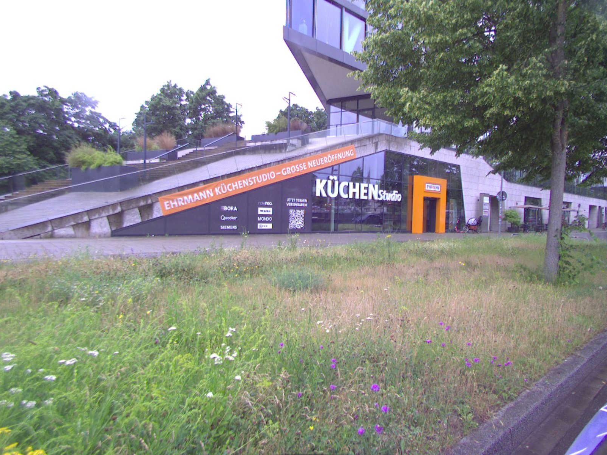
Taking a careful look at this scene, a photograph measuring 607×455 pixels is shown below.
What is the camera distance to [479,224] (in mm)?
31198

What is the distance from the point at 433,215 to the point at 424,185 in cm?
327

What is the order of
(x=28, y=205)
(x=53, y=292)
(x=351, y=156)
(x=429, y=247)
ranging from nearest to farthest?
(x=53, y=292) < (x=429, y=247) < (x=28, y=205) < (x=351, y=156)

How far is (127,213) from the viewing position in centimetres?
1552

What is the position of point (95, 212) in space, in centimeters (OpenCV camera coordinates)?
(-810, -55, 1481)

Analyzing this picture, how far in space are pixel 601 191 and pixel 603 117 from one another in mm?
69932

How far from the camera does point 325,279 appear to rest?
6596mm

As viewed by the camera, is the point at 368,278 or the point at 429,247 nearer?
the point at 368,278

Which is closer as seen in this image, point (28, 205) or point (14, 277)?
point (14, 277)

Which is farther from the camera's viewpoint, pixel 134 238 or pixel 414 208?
pixel 414 208

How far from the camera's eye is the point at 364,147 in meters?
23.3

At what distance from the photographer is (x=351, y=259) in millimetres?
9266

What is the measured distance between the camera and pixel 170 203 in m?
16.5

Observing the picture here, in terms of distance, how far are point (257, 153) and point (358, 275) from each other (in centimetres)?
1735

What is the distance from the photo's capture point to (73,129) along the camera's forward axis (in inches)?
1601

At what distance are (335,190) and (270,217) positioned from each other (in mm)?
4557

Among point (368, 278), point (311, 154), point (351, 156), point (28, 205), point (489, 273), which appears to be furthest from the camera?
point (351, 156)

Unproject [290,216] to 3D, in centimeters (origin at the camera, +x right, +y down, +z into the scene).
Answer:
(-67, -58, 2030)

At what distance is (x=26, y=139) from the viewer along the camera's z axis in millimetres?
34228

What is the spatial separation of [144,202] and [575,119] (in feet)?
48.5

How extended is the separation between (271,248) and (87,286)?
20.8 feet

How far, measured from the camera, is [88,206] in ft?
49.6

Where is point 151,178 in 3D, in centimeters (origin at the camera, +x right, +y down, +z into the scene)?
(-781, -246, 1951)
